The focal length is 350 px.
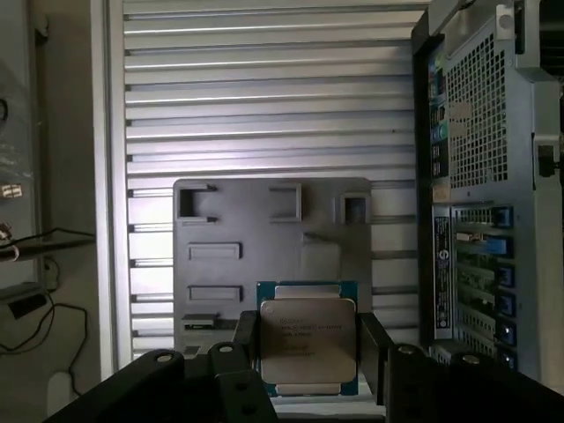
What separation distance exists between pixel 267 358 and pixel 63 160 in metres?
1.332

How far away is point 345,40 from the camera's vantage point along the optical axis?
38.4cm

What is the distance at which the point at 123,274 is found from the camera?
385 mm

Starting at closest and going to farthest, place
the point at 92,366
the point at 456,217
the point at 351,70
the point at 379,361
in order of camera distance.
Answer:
the point at 379,361 < the point at 456,217 < the point at 351,70 < the point at 92,366

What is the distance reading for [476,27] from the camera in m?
0.270

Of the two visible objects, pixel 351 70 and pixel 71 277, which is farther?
pixel 71 277

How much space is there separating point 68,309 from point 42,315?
9.7cm

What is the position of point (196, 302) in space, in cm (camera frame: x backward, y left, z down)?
(-36.9, 9.0, 9.3)

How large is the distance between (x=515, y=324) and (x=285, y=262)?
0.213 meters

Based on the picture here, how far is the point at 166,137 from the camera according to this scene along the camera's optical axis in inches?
15.25

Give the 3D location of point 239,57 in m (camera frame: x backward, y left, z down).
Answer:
(-0.387, 0.047, -0.177)

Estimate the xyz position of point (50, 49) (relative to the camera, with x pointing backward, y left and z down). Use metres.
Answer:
(-1.219, 0.821, -0.589)

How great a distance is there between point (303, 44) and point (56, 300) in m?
1.267

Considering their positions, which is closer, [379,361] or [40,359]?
[379,361]

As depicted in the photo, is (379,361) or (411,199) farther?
(411,199)

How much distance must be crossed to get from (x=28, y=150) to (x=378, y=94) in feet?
3.841

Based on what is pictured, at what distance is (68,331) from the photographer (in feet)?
3.979

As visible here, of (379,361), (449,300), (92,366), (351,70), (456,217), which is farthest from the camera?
(92,366)

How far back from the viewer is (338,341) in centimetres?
14.2

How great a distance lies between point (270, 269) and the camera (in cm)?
37.8

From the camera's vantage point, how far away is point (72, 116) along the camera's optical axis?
121.1 cm

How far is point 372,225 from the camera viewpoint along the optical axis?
38.5 centimetres

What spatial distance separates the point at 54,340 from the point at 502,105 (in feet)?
4.802
